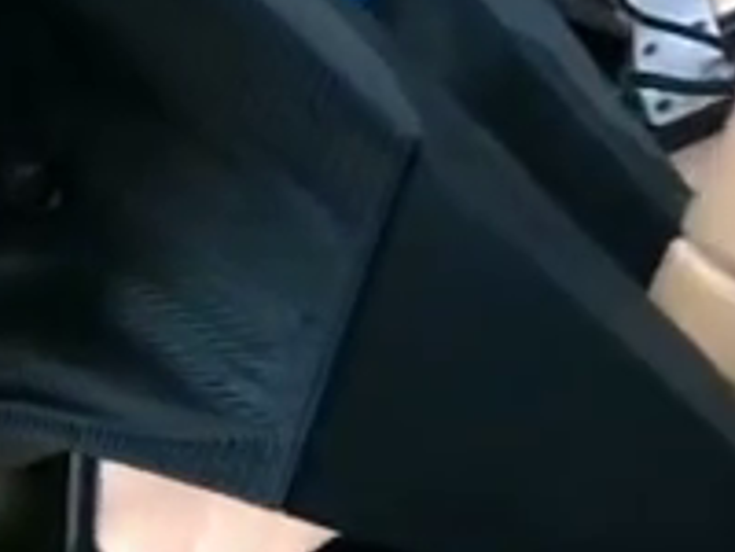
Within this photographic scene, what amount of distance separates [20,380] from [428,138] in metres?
0.037

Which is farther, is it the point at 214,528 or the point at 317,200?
the point at 214,528

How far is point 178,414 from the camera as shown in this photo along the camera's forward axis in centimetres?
8.8

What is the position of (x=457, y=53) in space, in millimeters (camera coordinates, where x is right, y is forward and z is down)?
(9, 112, -21)

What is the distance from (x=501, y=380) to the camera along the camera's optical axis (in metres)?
0.077

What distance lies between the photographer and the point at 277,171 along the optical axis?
82 mm

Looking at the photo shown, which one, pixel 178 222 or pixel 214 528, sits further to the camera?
pixel 214 528

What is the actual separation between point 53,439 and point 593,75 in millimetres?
57

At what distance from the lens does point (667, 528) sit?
0.242 feet

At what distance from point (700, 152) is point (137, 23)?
582 millimetres

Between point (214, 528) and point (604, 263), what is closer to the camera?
point (604, 263)

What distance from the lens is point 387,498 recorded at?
0.267 ft

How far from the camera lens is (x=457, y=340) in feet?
0.256

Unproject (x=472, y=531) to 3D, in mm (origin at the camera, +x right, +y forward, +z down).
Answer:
(7, 79, 17)

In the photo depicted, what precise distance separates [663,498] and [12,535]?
106 mm

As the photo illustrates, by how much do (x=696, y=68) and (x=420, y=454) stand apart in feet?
1.971

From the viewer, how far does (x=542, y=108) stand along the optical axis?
106mm

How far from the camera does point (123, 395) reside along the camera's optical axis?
8.9cm

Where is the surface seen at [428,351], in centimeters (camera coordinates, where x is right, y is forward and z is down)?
(0.4, 7.9, 0.5)

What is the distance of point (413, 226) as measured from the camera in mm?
78
